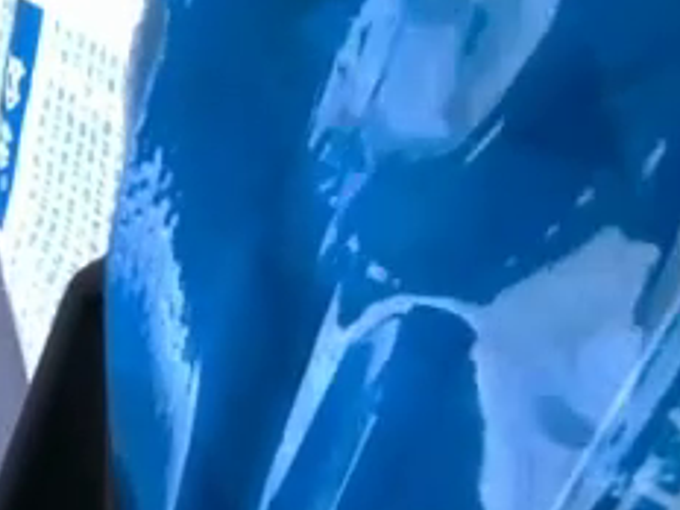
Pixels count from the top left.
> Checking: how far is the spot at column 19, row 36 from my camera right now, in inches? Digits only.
4.6
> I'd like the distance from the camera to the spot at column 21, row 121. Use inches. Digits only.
4.6
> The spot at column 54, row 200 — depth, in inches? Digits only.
4.4
